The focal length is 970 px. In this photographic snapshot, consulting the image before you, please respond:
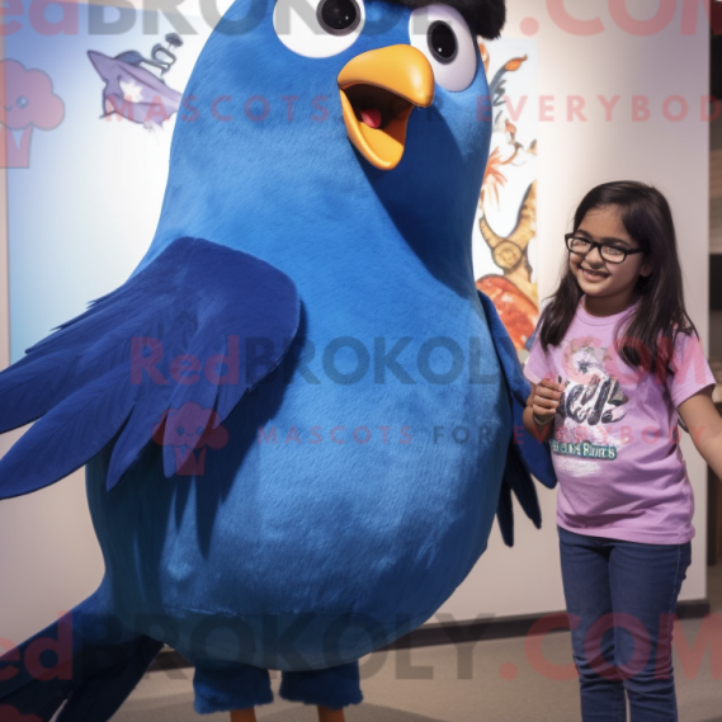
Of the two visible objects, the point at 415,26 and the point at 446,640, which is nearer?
the point at 415,26

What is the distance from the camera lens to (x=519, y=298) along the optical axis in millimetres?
3035

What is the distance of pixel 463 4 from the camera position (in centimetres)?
150

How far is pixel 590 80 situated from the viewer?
10.2 ft

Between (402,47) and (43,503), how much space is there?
1.79 m

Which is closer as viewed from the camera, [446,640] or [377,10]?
[377,10]

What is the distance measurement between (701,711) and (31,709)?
1533mm

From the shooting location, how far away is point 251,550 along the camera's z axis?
1.34 meters

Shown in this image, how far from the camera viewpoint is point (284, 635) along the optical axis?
142 centimetres

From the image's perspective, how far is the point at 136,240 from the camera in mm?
2688

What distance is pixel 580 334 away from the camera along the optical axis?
1.63 m

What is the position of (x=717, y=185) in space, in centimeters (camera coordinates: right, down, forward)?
(343, -168, 928)

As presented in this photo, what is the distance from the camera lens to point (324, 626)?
1.41 metres

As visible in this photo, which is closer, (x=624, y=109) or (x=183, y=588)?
(x=183, y=588)

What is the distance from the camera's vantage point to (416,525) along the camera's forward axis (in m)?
1.37

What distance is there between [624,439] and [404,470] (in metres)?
0.40

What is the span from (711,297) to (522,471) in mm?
8283

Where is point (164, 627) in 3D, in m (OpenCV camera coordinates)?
(-0.30, 0.41, 1.49)

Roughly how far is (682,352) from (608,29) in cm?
192

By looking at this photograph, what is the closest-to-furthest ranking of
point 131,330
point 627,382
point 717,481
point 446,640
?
point 131,330, point 627,382, point 446,640, point 717,481

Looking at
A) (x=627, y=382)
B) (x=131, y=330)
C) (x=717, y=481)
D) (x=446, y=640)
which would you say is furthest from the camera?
(x=717, y=481)

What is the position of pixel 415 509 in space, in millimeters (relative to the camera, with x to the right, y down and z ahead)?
(78, 211, 1371)

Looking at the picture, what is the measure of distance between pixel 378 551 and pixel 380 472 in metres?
0.11
